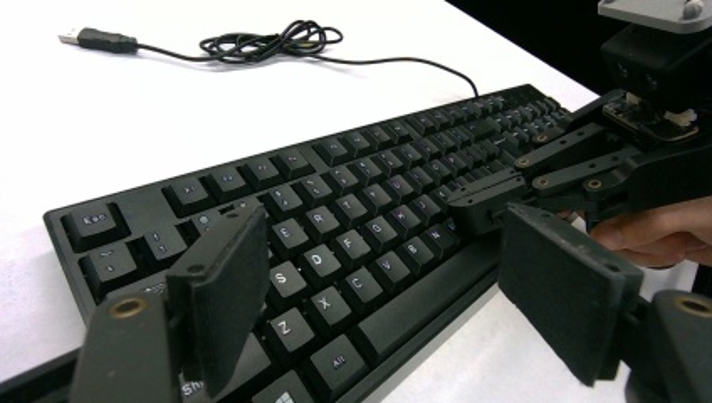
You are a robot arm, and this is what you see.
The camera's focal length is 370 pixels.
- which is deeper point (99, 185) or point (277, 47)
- Point (277, 47).
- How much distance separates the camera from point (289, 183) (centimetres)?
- Approximately 18.7 centimetres.
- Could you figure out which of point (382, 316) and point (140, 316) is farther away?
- Point (382, 316).
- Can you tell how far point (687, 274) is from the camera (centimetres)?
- Approximately 27.5 centimetres.
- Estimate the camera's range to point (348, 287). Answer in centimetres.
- Approximately 15.9 centimetres.
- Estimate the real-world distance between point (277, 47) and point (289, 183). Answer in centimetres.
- Approximately 17.5 centimetres.
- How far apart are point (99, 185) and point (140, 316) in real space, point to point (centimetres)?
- Approximately 14.9 centimetres.
